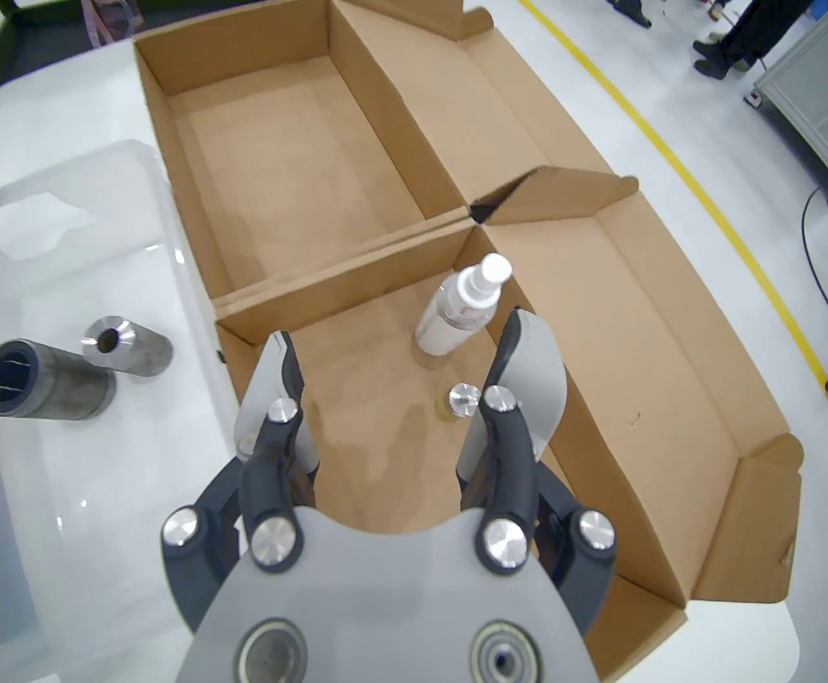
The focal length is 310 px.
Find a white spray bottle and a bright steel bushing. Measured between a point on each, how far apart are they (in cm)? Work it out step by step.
White spray bottle: pixel (462, 308), depth ≈ 18.3 cm
Bright steel bushing: pixel (125, 346), depth ≈ 21.3 cm
Difference in the image plane ≈ 23.5 cm
Depth difference = 21.3 - 18.3 = 3.0 cm
Distance = √(difference in the image plane² + depth difference²) = √(23.5² + 3.0²) = 23.7 cm
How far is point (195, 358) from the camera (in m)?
0.266
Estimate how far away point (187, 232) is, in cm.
21.9
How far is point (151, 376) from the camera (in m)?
0.258
